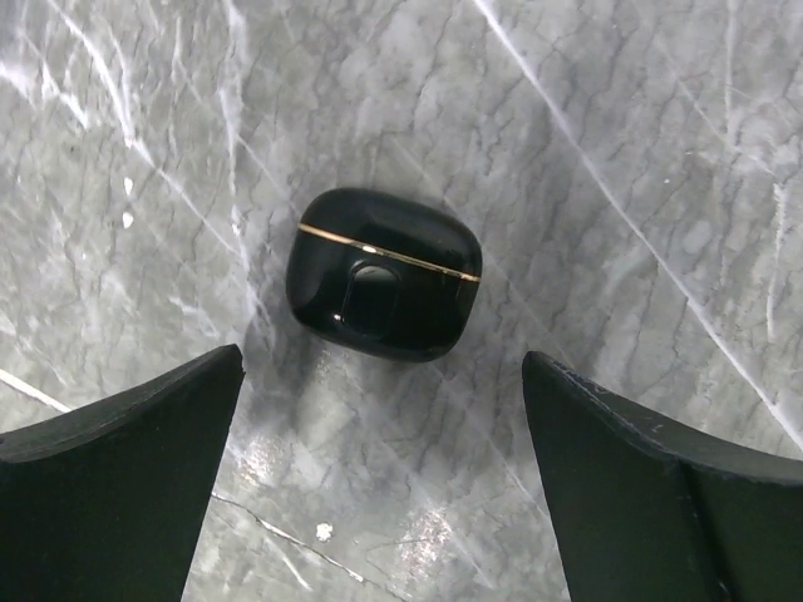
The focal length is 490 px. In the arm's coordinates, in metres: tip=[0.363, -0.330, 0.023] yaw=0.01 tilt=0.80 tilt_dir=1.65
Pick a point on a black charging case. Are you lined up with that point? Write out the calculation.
Black charging case: at (385, 270)
Spot straight below the gripper: (383, 357)
Gap right in the picture ≈ 0.003 m
Gap up in the picture ≈ 0.028 m
Picture right, in the arm's axes = (cos(yaw), sin(yaw)) = (cos(0.01), sin(0.01)) = (1.000, 0.010)
Picture up, in the arm's axes = (-sin(yaw), cos(yaw)) = (-0.010, 1.000)
Move = gap right × picture right + gap up × picture up = 0.003 × (1.000, 0.010) + 0.028 × (-0.010, 1.000) = (0.003, 0.028) m
Target = tip + move = (0.363, -0.330) + (0.003, 0.028) = (0.366, -0.302) m
Distance to move = √(0.003² + 0.028²) = 0.028 m
Lined up (within 0.02 m)? 0.028 ≥ 0.02, so no
